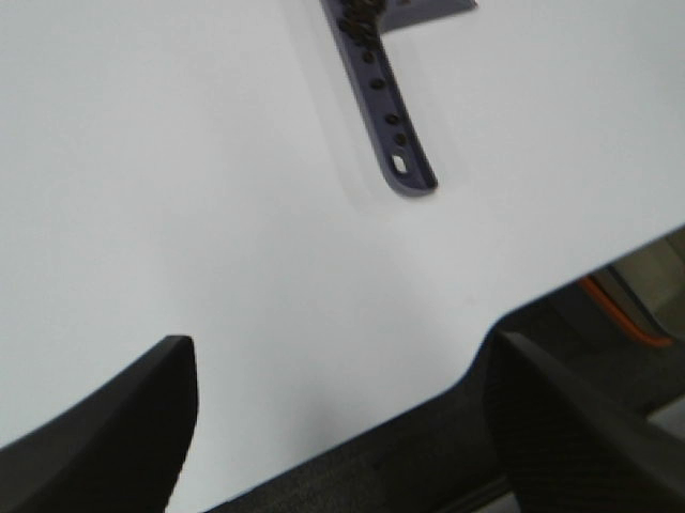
the beans @ 358,19 depth value: 40.3 cm
point 537,389 depth value: 9.5 cm
point 542,369 depth value: 9.8 cm
